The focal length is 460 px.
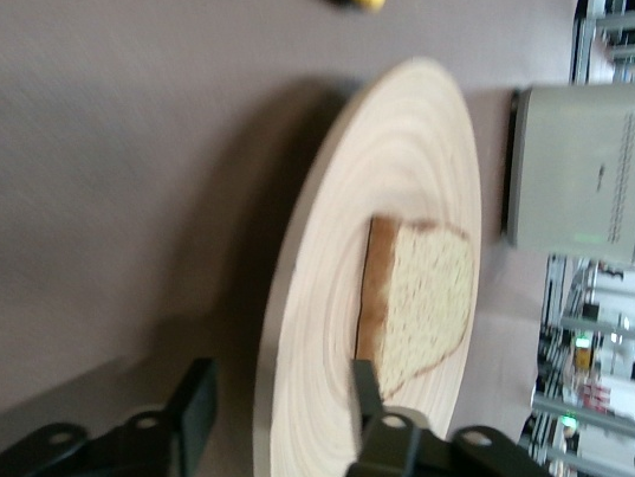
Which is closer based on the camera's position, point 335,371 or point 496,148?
point 335,371

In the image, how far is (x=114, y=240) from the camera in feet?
0.508

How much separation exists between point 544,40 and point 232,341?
2.865 ft

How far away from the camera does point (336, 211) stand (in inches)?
9.17

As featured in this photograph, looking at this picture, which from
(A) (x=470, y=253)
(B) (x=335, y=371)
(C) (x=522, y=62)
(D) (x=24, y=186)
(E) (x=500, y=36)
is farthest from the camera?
(C) (x=522, y=62)

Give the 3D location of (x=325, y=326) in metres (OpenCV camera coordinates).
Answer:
(0.005, 0.049, 0.260)

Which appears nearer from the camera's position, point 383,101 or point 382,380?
point 383,101

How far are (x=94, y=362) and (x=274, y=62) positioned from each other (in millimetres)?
148

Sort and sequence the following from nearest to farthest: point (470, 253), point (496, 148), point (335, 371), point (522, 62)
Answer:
point (335, 371)
point (470, 253)
point (496, 148)
point (522, 62)

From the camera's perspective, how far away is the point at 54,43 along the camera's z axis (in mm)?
130

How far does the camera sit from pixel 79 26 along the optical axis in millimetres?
135

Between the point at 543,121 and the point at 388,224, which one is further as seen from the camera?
the point at 543,121

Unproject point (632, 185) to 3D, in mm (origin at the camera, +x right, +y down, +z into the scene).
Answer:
(389, -66, 566)

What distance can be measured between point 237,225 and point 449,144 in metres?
0.197

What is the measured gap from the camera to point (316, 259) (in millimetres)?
212

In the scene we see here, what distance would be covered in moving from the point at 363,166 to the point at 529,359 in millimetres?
1123

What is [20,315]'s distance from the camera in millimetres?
132

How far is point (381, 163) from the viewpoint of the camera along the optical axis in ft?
0.896

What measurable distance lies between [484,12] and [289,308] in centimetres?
45.1

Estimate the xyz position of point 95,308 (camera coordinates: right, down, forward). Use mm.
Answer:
(-74, 23, 152)

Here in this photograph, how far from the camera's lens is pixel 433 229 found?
322 mm

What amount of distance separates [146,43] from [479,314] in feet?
1.920

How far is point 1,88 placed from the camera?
12.0 centimetres
